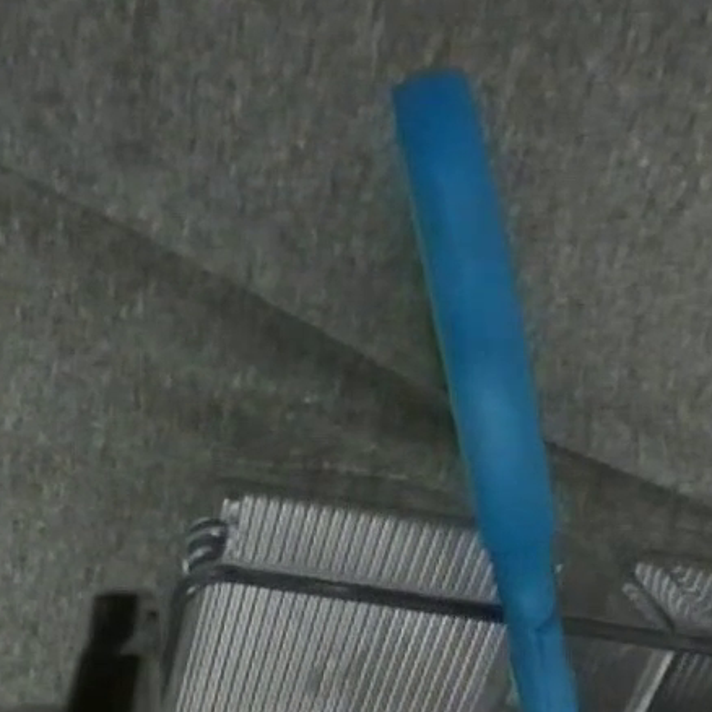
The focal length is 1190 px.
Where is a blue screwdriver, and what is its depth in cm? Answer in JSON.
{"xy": [490, 361], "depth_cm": 18.7}
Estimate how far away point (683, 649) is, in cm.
31.2
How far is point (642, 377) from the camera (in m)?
0.279
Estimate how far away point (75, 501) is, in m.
0.286
